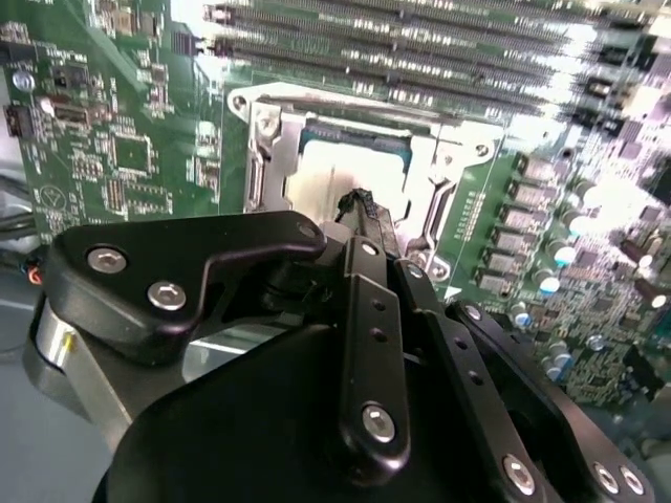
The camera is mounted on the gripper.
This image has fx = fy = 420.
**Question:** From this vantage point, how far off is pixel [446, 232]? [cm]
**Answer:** Depth: 18 centimeters.

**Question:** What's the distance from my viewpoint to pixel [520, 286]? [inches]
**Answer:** Estimated at 7 inches.

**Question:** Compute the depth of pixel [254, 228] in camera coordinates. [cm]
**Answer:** It's about 10 centimeters away.

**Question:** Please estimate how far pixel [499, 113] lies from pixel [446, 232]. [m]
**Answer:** They're about 0.05 meters apart.

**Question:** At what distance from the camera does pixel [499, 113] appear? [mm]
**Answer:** 153 millimeters, roughly.

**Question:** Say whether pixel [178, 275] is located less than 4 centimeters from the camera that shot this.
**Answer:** no

